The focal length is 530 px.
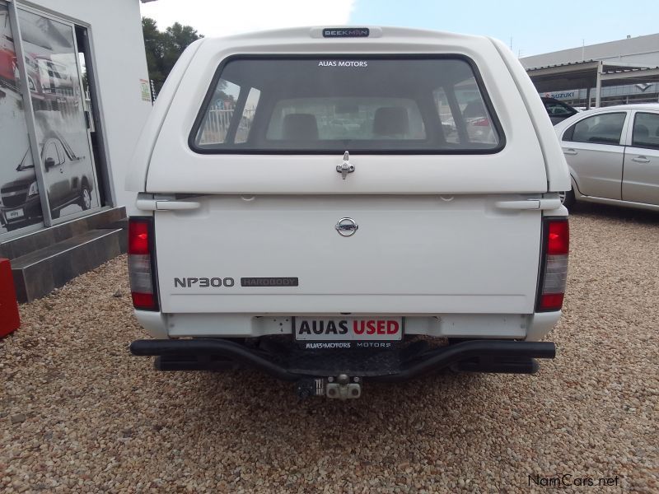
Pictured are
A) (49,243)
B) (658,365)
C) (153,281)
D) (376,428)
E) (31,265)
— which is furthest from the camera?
(49,243)

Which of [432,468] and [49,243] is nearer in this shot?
[432,468]

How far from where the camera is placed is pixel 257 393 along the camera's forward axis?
3.29 m

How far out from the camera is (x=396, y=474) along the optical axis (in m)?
2.57

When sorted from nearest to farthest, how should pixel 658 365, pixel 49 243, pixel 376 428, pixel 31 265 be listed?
pixel 376 428 → pixel 658 365 → pixel 31 265 → pixel 49 243

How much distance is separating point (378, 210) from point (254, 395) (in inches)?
61.7

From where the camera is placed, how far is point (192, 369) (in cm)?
254

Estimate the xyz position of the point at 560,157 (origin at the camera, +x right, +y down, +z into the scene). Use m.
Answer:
(1.01, -0.39, 2.32)

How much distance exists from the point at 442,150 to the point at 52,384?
9.48ft

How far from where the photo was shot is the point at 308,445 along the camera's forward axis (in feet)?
9.18

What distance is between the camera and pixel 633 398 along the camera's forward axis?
3252 millimetres

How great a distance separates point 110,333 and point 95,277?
1621mm

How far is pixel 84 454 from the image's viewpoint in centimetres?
273

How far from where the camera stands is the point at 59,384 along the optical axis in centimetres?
347

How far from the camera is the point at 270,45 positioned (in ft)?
8.55

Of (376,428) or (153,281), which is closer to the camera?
(153,281)

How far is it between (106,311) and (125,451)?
2266 millimetres

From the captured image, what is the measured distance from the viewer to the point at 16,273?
4.75 metres

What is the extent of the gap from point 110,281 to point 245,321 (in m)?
3.59

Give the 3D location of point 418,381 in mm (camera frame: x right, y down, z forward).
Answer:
(572, 869, 3436)

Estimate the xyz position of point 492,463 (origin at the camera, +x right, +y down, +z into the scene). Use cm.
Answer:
(81, 108, 266)

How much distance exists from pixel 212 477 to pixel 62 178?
192 inches

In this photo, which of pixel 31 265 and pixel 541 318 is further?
pixel 31 265
